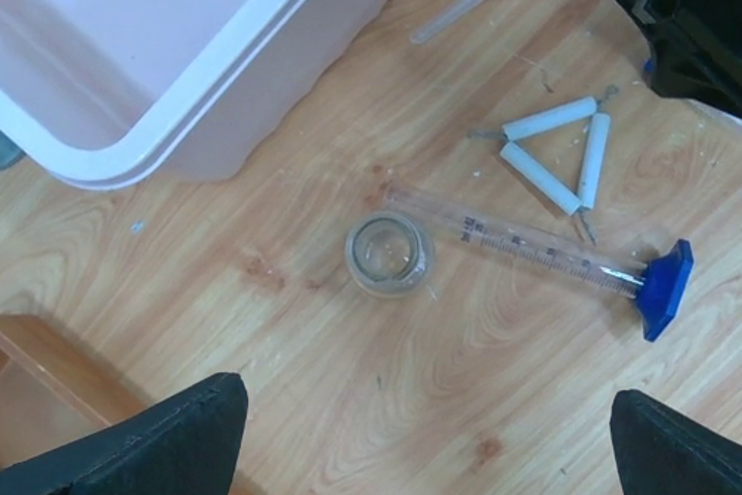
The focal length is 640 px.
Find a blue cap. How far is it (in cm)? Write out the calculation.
Position in the image: (667, 274)
Edge pixels: (644, 337), (678, 240)
Size in pixels = √((678 − 644)² + (337 − 240)²) = 103 px
Actual size ≈ 5.6 cm
Depth = focal length × actual size ÷ size in pixels = 640 × 5.6 ÷ 103 = 34.8 cm
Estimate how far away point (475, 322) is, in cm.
37.5
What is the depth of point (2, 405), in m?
0.378
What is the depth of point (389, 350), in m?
0.377
